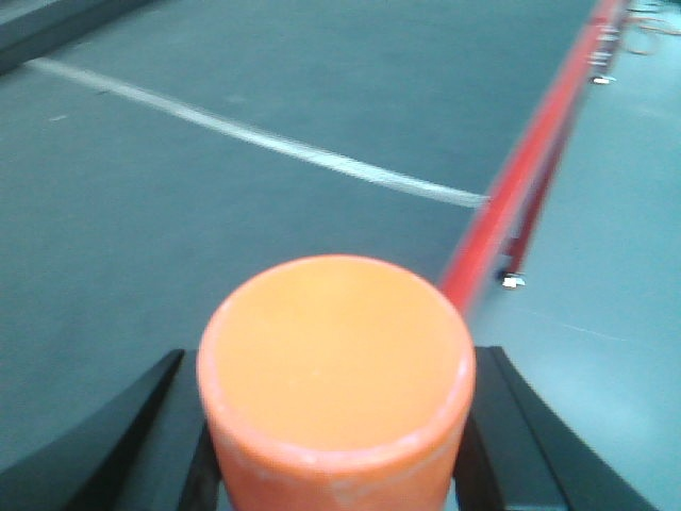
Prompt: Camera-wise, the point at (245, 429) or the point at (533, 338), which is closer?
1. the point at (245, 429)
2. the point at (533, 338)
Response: 1

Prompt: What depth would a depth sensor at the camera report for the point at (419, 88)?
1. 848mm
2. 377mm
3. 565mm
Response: 1

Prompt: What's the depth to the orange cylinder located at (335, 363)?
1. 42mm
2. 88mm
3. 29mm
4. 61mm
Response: 2

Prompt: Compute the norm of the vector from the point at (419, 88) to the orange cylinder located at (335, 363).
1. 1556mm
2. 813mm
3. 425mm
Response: 2

